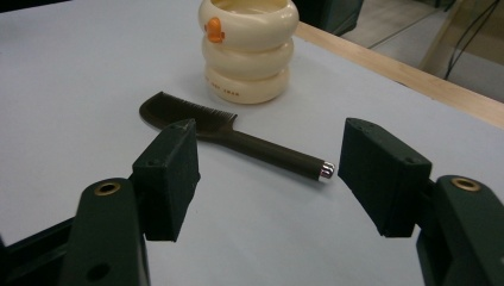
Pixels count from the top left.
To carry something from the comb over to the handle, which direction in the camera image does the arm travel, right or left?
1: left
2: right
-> 2
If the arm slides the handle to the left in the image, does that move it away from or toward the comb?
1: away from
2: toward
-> 2
